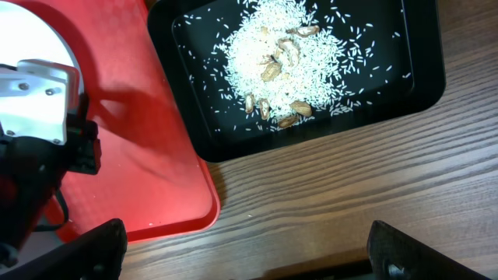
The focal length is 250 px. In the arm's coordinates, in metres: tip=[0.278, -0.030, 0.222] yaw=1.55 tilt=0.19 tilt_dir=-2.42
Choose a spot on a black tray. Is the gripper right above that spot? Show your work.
Black tray: pixel (412, 93)
Going straight down, the gripper lands at: (271, 115)
Gap right in the image ≈ 0.156 m
Gap up in the image ≈ 0.030 m
Image right, in the arm's axes = (cos(yaw), sin(yaw)) = (cos(1.55), sin(1.55)) = (0.021, 1.000)
Image up, in the arm's axes = (-sin(yaw), cos(yaw)) = (-1.000, 0.021)
Move = gap right × image right + gap up × image up = 0.156 × (0.021, 1.000) + 0.030 × (-1.000, 0.021) = (-0.027, 0.157) m
Target = tip + move = (0.278, -0.030) + (-0.027, 0.157) = (0.251, 0.127) m
Distance to move = √((-0.027)² + 0.157²) = 0.159 m
Lined up (within 0.02 m)? 0.159 ≥ 0.02, so no
